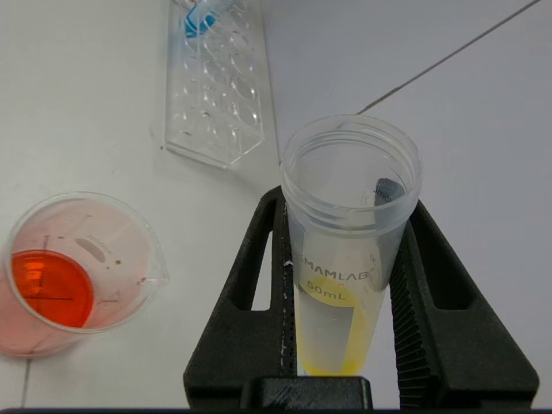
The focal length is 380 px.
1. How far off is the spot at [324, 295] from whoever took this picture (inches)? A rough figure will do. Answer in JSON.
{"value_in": 4}
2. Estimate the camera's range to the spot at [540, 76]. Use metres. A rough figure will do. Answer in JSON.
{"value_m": 0.31}
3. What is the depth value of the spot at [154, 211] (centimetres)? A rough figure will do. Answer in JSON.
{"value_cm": 37}
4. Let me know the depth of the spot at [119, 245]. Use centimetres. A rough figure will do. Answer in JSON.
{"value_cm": 26}
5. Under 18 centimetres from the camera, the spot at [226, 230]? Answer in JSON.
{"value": false}
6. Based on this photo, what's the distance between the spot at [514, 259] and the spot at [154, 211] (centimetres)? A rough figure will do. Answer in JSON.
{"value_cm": 33}
